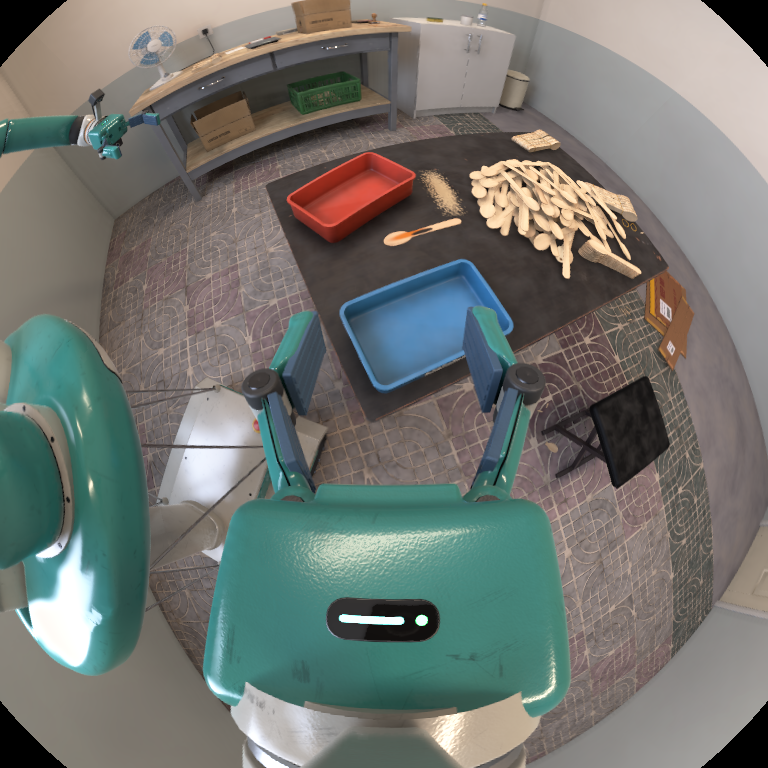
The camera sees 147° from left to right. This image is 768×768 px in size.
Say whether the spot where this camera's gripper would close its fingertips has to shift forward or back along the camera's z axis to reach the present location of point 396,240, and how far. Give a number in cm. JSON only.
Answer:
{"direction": "forward", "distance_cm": 34.4}

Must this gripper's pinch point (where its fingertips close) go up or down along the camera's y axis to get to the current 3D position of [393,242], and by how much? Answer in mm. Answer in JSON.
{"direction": "up", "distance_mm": 224}

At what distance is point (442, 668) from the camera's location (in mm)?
32

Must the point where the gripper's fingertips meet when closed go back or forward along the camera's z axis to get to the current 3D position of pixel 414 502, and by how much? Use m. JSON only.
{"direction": "back", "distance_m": 0.075}

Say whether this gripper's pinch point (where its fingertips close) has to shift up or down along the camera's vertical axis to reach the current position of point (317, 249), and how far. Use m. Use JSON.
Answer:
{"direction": "up", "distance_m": 0.214}

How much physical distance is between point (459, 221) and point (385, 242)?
0.500 feet

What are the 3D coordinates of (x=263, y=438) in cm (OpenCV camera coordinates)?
(-4.1, 1.8, 9.5)

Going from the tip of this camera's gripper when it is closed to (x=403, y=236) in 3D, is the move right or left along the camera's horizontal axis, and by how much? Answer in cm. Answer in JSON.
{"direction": "right", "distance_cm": 3.0}

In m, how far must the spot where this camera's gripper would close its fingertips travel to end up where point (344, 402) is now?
0.93

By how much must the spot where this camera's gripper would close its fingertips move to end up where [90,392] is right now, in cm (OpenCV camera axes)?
(-29.3, 2.8, 6.0)

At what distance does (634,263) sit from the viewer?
0.48 meters

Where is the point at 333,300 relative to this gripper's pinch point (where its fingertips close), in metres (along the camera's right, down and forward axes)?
(-0.083, -0.110, 0.315)

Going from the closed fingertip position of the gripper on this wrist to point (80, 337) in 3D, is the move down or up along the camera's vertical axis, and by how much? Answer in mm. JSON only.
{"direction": "up", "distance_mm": 36}

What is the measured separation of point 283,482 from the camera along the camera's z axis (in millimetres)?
81

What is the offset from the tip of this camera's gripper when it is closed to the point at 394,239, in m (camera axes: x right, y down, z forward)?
(0.014, -0.231, 0.345)

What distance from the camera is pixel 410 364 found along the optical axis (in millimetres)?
417

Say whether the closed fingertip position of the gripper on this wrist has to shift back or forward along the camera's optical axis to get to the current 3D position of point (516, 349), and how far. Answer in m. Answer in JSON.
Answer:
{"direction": "forward", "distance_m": 0.291}

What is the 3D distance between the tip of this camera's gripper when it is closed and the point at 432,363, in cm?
28.9
